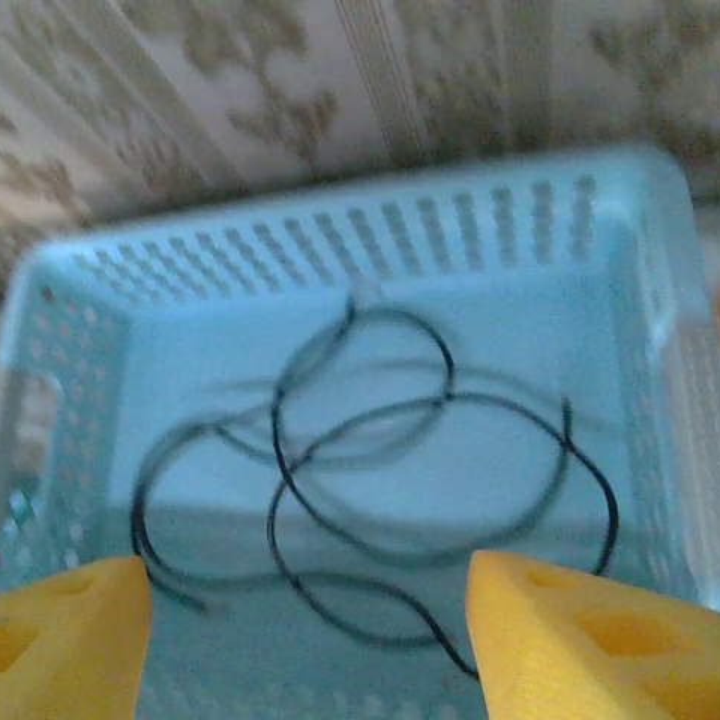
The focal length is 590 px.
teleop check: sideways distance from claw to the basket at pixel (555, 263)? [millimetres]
right by 117 mm

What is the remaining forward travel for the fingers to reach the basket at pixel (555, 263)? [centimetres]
roughly 19.0 cm

